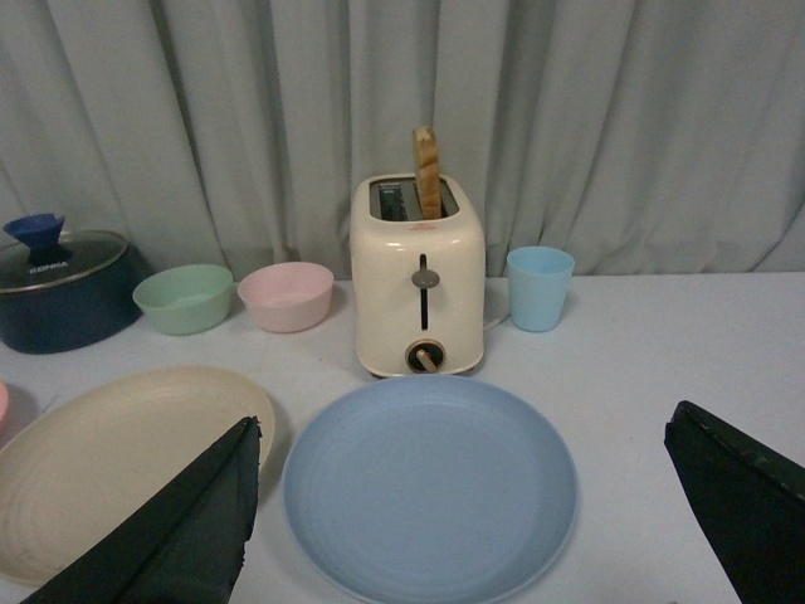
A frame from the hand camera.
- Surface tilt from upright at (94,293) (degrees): 3
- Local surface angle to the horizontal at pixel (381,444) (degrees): 2
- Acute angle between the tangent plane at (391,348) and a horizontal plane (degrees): 87
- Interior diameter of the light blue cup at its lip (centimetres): 7.8
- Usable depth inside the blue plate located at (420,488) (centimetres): 2.0
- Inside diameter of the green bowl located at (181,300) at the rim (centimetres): 10.1
